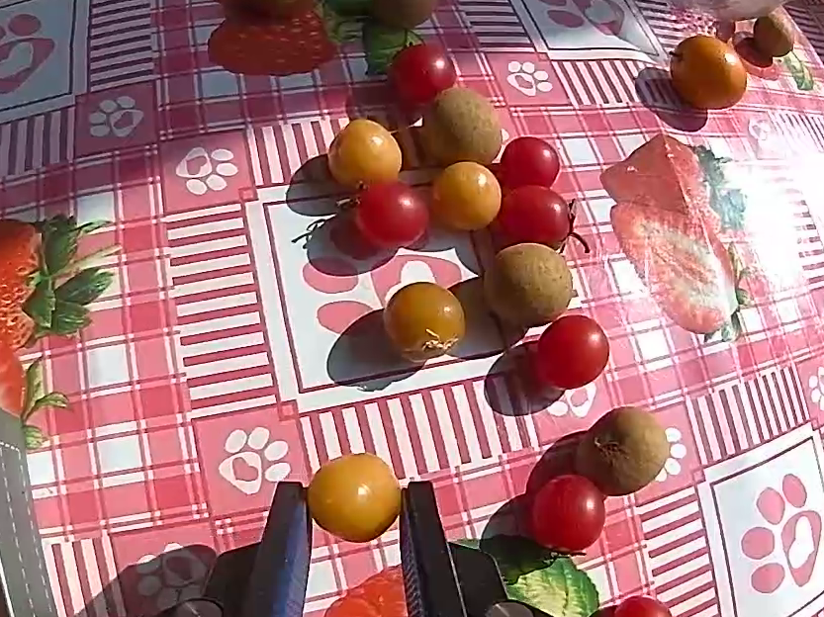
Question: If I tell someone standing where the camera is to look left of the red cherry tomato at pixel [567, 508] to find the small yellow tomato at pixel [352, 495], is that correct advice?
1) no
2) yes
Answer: 2) yes

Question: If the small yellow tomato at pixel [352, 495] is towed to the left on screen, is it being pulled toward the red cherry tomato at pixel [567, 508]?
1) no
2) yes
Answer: 1) no

